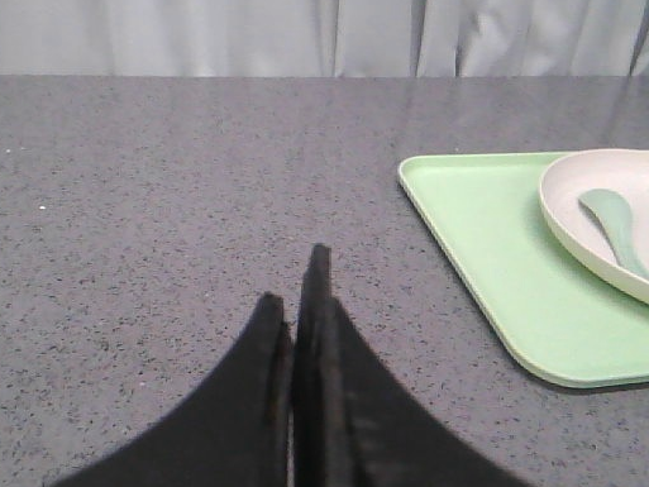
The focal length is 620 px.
Work out how far the spot at (371,253) is from the camera's viewpoint. Answer in a sentence.
Answer: It's roughly 45.8 centimeters from the lens.
Work out how far the spot at (363,151) is from the camera's viewpoint. Answer in a sentence.
Answer: It's roughly 59.6 centimeters from the lens.
Work out how far the spot at (566,209) is from the camera's viewpoint. Answer in a sentence.
Answer: It's roughly 51.6 centimeters from the lens.
Work out how far the spot at (647,23) is from the camera's viewpoint. Answer in a sentence.
Answer: It's roughly 82.8 centimeters from the lens.
Work out how far the spot at (469,334) is from the camera's viewpoint. Answer in a sentence.
Answer: It's roughly 39.7 centimeters from the lens.
Work out how far the spot at (138,180) is from the camera's viewpoint. Answer in a sentence.
Answer: It's roughly 51.3 centimeters from the lens.
